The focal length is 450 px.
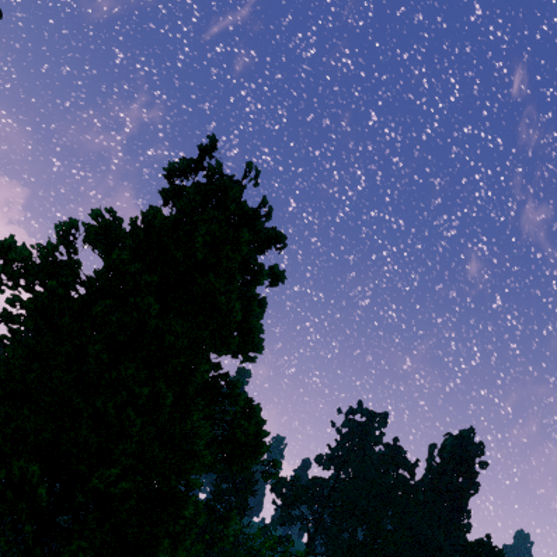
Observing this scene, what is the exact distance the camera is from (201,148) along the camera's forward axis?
61.8ft

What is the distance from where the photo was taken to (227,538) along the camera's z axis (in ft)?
40.2

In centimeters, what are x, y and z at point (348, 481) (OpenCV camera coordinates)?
(1167, 3387, 7023)

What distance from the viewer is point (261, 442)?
1955cm

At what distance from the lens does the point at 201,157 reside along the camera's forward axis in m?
19.4

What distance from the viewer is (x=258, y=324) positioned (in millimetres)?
16720

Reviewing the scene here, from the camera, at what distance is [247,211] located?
729 inches

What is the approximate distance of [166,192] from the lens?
19.5 metres

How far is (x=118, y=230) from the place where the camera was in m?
15.1

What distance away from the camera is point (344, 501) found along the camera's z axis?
2840 inches

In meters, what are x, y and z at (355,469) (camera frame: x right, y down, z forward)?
(13.12, 32.53, 72.14)

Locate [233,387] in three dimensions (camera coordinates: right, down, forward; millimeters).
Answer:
(-1522, 3799, 14896)
